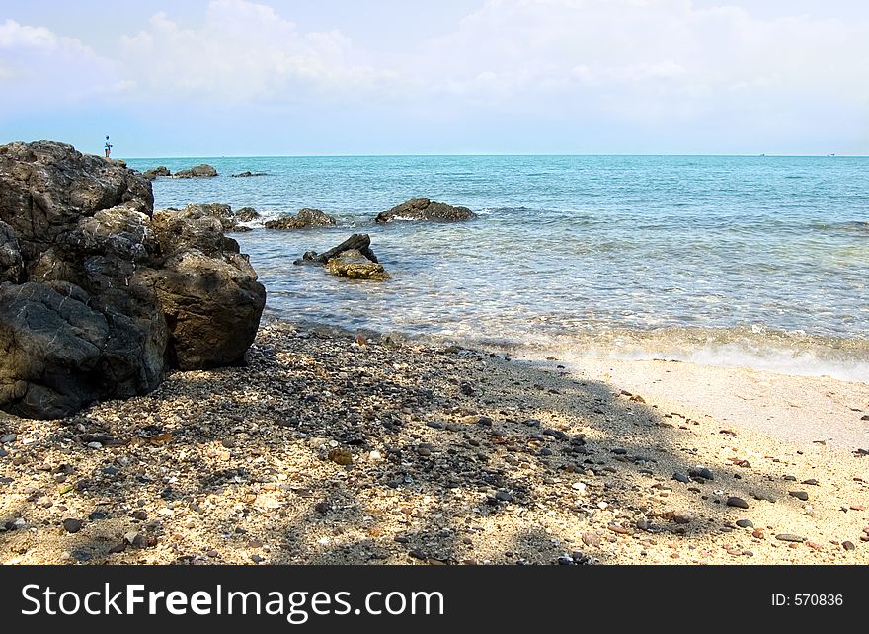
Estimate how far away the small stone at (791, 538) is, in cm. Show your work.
Edge pixels: (775, 536), (805, 539)
Physical span ≈ 23.1 cm
Apparent span = √((805 - 775)² + (539 - 536)²) = 30 px
Focal length ≈ 670 px
Distance = focal length × physical span / apparent span = 670 × 23.1 / 30 = 515.9 cm
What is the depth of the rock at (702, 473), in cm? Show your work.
Edge pixels: (688, 472), (713, 475)
Physical span ≈ 24.1 cm
Apparent span = √((713 - 688)² + (475 - 472)²) = 25 px
Distance = focal length × physical span / apparent span = 670 × 24.1 / 25 = 645.9 cm
